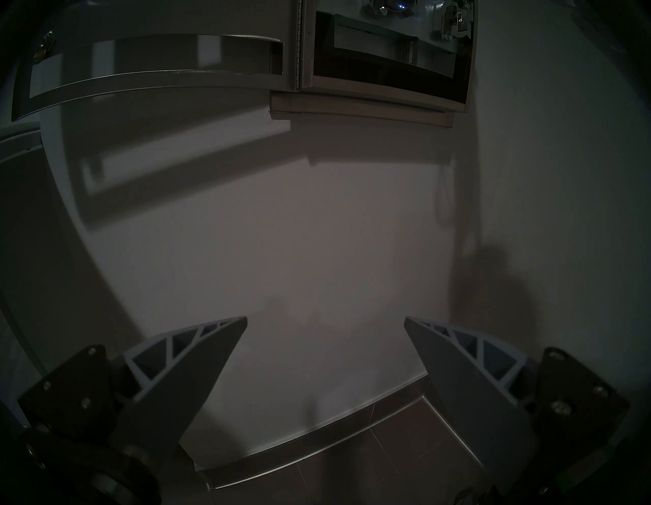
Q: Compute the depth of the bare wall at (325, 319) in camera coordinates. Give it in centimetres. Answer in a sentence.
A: Seen from the camera, the bare wall at (325, 319) lies at a depth of 51.7 centimetres.
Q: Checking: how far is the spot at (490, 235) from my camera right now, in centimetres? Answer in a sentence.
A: The distance from the camera to the spot at (490, 235) is 64.1 centimetres.
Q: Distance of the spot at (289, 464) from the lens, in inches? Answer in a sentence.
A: The distance between the lens and the spot at (289, 464) is 29.7 inches.
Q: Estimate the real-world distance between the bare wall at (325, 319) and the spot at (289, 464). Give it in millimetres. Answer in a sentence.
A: The real-world distance between the bare wall at (325, 319) and the spot at (289, 464) is approximately 642 millimetres.
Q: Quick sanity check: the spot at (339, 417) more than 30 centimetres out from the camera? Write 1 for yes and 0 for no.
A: 1
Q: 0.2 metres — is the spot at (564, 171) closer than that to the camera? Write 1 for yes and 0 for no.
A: 0
